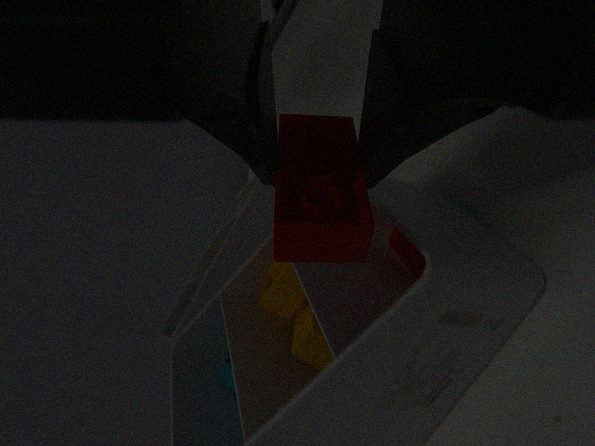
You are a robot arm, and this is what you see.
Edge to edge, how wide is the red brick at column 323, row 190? 0.031 m
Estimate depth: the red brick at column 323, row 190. 0.124 m
